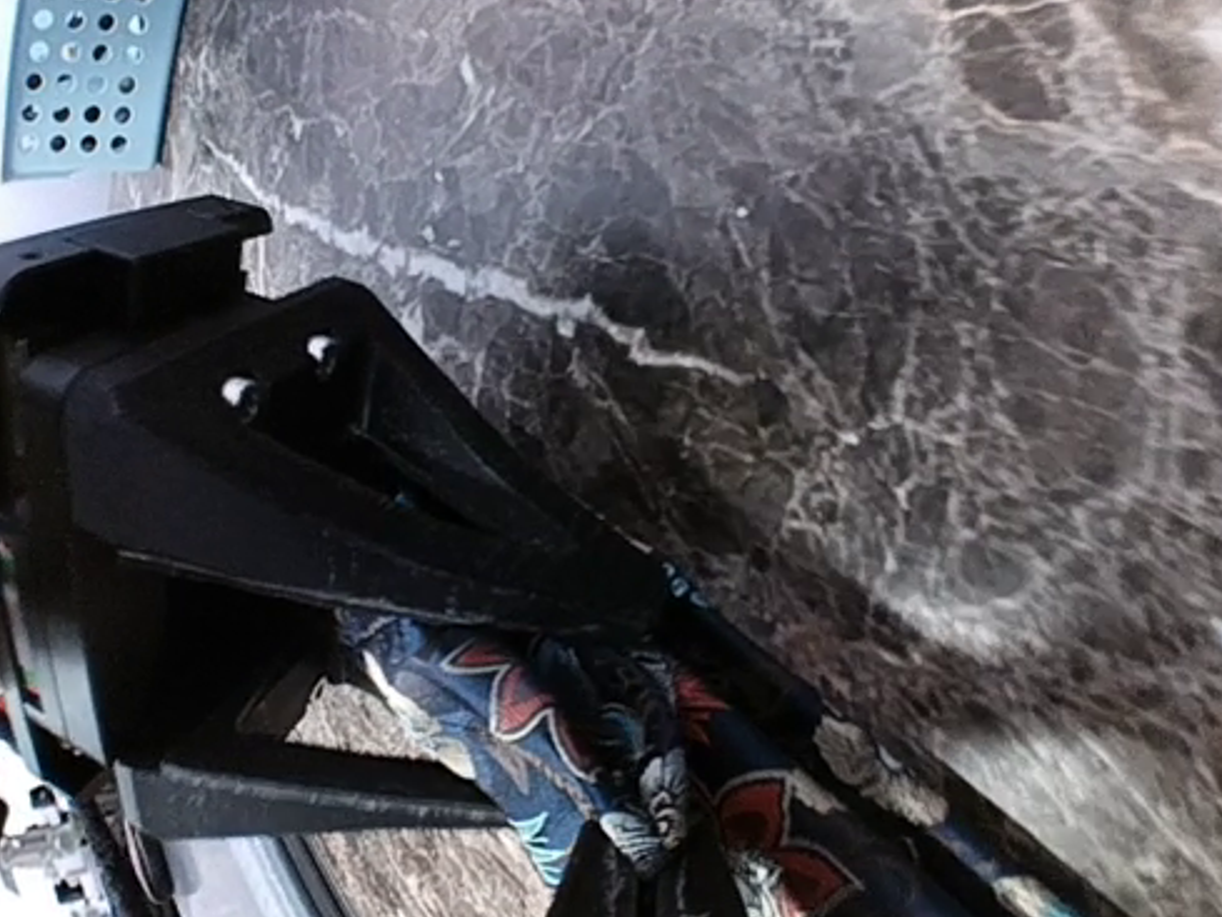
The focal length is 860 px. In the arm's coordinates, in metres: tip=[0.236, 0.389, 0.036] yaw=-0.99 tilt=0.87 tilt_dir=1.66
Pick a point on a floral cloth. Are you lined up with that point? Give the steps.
Floral cloth: pixel (895, 915)
Spot straight below the gripper: (774, 783)
Gap right in the picture ≈ 0.027 m
Gap up in the picture ≈ -0.005 m
Picture right, in the arm's axes = (cos(yaw), sin(yaw)) = (cos(-0.99), sin(-0.99)) = (0.549, -0.836)
Picture up, in the arm's axes = (-sin(yaw), cos(yaw)) = (0.836, 0.549)
Move = gap right × picture right + gap up × picture up = 0.027 × (0.549, -0.836) + (-0.005) × (0.836, 0.549) = (0.011, -0.025) m
Goal = tip + move = (0.236, 0.389) + (0.011, -0.025) = (0.247, 0.364) m
Distance to move = √(0.011² + (-0.025)²) = 0.027 m
Lined up (within 0.02 m)? 0.027 ≥ 0.02, so no
